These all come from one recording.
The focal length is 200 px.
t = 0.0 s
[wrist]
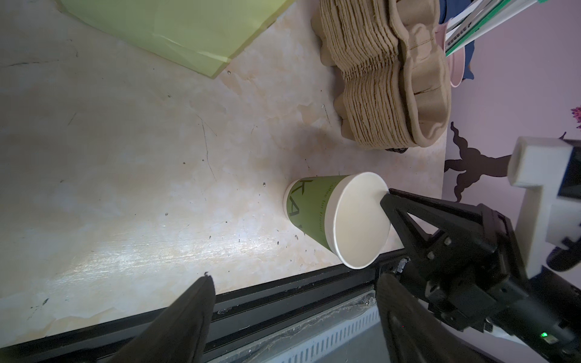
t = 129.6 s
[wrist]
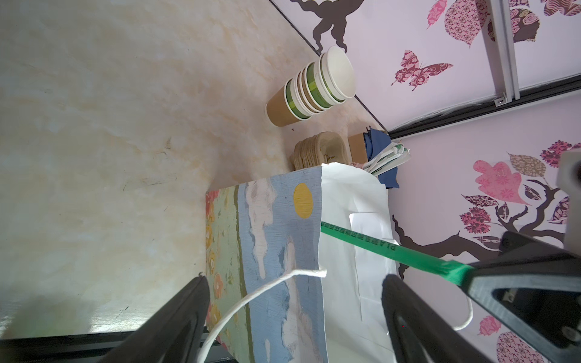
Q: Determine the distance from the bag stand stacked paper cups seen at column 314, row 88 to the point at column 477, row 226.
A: It's about 74.1 centimeters.
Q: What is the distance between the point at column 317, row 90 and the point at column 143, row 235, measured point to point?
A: Around 34.8 centimeters, point to point.
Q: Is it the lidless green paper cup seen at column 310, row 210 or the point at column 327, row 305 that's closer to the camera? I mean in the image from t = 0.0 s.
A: It looks like the lidless green paper cup seen at column 310, row 210 is nearer.
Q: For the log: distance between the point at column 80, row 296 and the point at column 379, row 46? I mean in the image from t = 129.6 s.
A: It's about 86.8 centimeters.
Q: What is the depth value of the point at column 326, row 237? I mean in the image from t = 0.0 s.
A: It's 19.2 centimeters away.
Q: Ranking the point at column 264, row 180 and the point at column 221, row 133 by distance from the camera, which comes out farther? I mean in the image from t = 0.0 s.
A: Farther: the point at column 264, row 180
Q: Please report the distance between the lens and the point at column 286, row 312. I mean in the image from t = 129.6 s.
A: Somewhere near 19.6 centimeters.
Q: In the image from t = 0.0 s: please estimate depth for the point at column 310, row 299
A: That's 31.0 centimeters.
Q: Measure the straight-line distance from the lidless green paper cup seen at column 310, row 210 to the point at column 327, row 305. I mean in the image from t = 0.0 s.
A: Looks like 20.4 centimeters.
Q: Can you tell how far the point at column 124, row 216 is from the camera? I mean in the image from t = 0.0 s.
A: It's roughly 17.5 centimeters from the lens.
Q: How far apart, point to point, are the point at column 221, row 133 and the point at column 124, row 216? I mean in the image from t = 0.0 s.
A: roughly 11.2 centimeters
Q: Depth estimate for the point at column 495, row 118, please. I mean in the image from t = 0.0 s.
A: Its depth is about 59.4 centimeters.
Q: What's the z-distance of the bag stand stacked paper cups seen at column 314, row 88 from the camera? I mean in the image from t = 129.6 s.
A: 36.2 centimeters from the camera.
